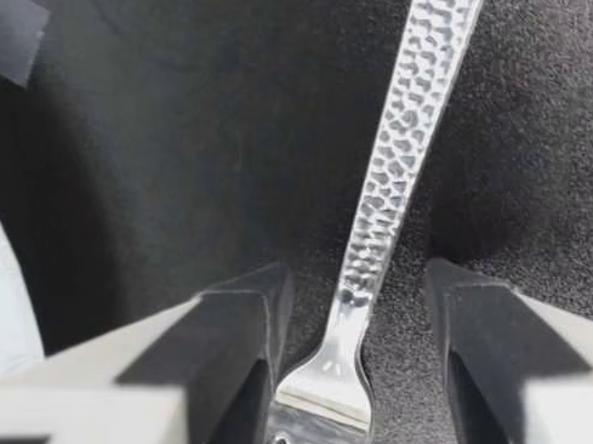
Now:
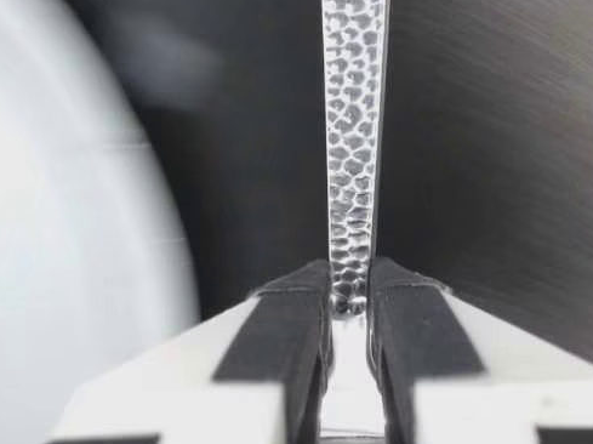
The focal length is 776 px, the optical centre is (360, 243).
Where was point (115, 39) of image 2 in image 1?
out of view
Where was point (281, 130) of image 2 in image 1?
[145, 93]
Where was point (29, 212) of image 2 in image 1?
out of view
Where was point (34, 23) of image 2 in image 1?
out of view
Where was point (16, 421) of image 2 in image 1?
out of view
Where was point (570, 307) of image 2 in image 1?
[509, 262]
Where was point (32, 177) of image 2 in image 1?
out of view
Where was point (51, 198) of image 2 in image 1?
out of view
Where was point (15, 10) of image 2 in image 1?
out of view
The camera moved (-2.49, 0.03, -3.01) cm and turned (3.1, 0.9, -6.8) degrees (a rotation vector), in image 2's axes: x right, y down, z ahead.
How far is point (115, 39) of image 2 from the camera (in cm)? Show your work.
In image 1: out of view, so can't triangulate
Depth by eye ≈ 19.6 cm
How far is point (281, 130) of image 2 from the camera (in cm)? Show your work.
In image 1: (145, 93)
Lens distortion: small
With the camera's turn undone = (145, 93) rotated by (-3.1, -0.9, 6.8) degrees = (151, 111)
Shift in x = 151 - 281 = -130 px
Pixels from centre = 151 - 360 = -209 px
Depth = (focal length · move right - pixels from centre · move ahead) / shift = (776 · (-2.49) - (-209) · (-3.01)) / (-130) = (-1932.24 - 629.09) / (-130) = -2561.33 / (-130) = 19.7 cm
